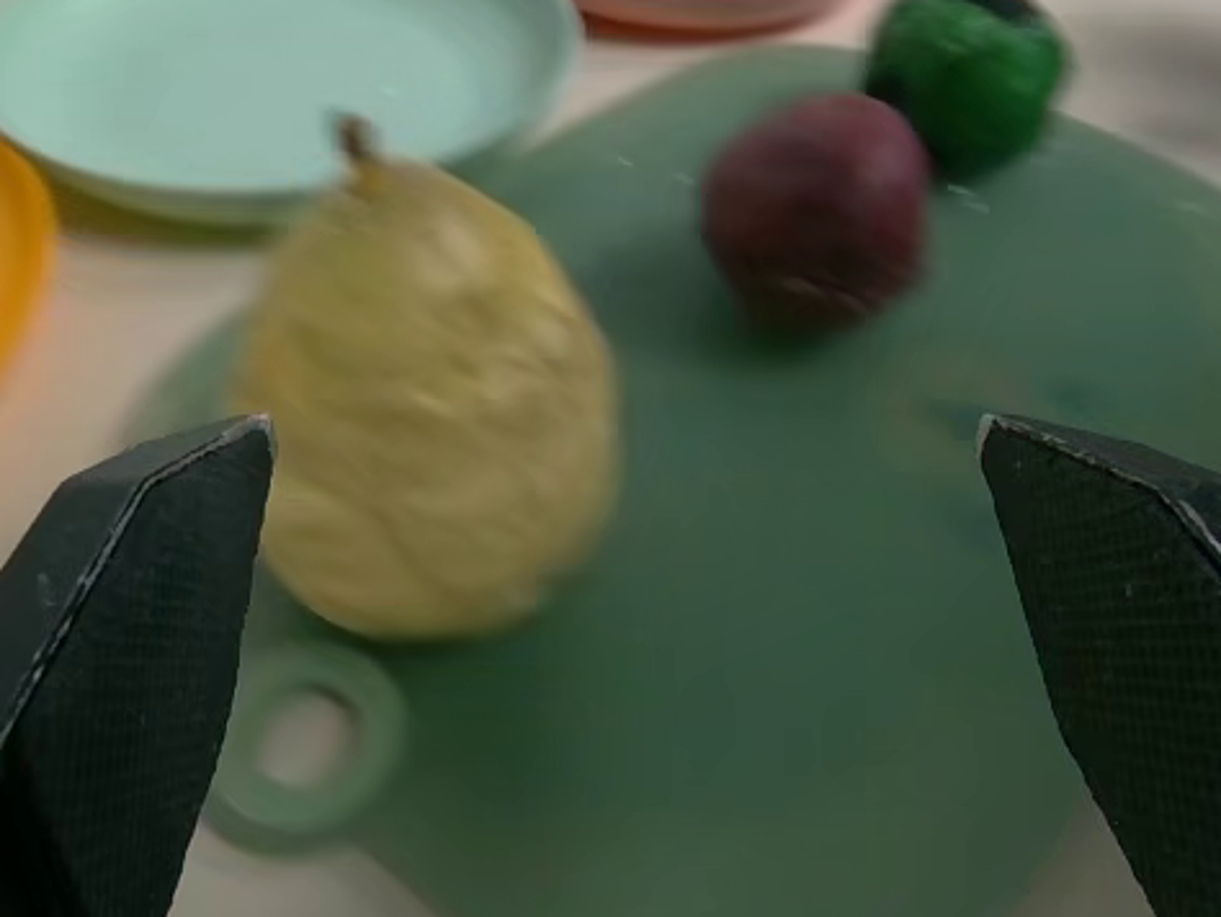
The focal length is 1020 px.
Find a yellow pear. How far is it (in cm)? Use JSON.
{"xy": [428, 372], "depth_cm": 15.2}
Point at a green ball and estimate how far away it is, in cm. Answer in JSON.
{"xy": [967, 55], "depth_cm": 28.4}
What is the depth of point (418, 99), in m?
0.337
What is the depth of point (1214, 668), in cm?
6.7
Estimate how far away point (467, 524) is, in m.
0.160
